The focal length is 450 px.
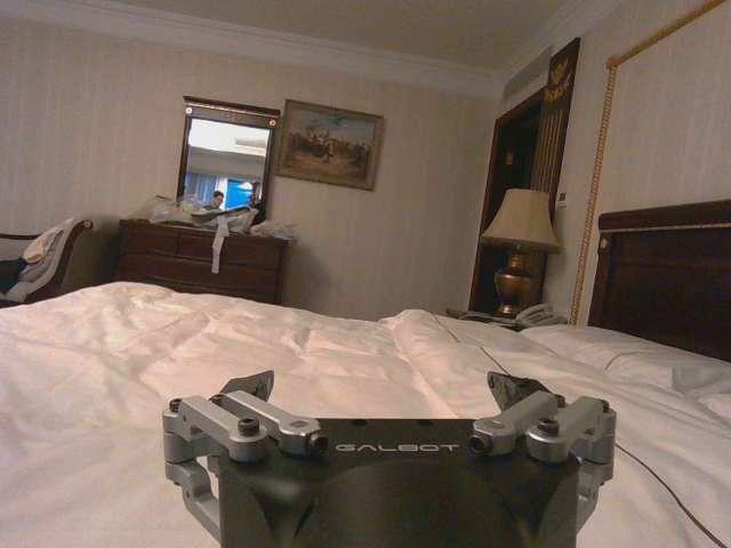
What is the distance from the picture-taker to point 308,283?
3.791 m

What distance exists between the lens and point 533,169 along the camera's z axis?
296.4 cm

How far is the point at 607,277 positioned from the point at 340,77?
268.9 centimetres

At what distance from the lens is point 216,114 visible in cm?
355.9

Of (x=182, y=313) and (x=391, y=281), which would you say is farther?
(x=391, y=281)

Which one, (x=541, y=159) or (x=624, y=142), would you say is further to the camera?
(x=541, y=159)

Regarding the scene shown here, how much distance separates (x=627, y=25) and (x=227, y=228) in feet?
8.699

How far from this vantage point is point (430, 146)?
380.7cm

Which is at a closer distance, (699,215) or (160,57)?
(699,215)

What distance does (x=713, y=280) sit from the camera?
1485mm

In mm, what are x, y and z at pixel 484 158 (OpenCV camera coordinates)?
(1078, -1032, 3861)

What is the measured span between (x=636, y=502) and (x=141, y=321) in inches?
44.89

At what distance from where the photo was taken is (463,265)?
3.911 m

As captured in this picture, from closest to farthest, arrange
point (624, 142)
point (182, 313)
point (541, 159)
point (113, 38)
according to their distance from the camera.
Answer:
1. point (182, 313)
2. point (624, 142)
3. point (541, 159)
4. point (113, 38)

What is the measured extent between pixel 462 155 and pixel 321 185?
123.3 cm

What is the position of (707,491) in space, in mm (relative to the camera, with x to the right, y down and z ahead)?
(378, 233, 483)

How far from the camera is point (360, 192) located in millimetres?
3778

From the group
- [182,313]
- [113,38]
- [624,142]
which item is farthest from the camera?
[113,38]

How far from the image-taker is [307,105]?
3677 millimetres

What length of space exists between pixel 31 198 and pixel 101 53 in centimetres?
128.0

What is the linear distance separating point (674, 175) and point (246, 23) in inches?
126.00

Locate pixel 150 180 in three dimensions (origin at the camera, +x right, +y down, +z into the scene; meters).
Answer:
(-1.702, -0.783, 3.610)

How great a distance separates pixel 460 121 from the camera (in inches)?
150.29
